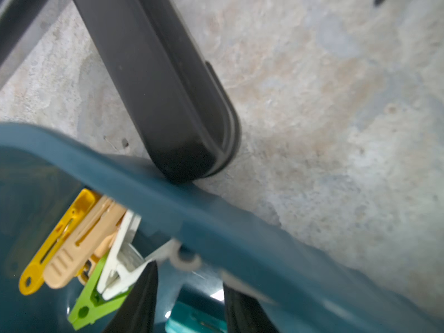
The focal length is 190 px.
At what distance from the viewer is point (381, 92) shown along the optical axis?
0.089 metres

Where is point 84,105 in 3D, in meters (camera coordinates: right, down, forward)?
(-0.089, -0.037, 0.108)

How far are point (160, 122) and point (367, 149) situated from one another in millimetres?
88

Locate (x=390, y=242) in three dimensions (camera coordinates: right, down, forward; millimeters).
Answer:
(71, 31, 93)

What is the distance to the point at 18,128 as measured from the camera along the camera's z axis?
0.119 ft

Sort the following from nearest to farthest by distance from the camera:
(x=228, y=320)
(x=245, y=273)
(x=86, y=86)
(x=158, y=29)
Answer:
(x=245, y=273) → (x=158, y=29) → (x=228, y=320) → (x=86, y=86)

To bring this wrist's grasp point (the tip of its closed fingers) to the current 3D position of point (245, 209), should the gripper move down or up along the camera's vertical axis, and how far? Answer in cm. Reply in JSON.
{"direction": "up", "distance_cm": 3.0}

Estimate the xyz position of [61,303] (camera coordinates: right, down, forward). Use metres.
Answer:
(-0.108, 0.087, 0.110)

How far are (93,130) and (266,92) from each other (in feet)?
0.345

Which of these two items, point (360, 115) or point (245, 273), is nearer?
point (245, 273)

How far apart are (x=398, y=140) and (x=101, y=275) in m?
0.155

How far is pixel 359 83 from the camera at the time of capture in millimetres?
89

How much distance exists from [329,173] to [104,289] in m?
0.130

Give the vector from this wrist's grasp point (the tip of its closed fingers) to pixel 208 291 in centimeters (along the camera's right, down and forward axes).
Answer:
(0.6, 1.3, 0.8)

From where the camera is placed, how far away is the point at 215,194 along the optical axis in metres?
0.100

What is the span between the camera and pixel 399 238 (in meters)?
0.092

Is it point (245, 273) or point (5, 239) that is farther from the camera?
point (5, 239)

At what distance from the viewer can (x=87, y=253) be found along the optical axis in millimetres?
84

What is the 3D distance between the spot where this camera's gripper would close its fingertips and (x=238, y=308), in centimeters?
3.4

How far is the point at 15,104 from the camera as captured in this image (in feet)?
0.374

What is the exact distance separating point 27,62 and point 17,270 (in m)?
0.125

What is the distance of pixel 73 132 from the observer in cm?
11.0

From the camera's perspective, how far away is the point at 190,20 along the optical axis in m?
0.095

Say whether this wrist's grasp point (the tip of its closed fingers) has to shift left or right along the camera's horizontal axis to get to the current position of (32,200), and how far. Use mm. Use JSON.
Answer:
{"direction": "left", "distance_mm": 74}

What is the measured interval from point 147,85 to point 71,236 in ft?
0.266

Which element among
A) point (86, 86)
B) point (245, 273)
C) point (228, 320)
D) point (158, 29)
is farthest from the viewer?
point (86, 86)
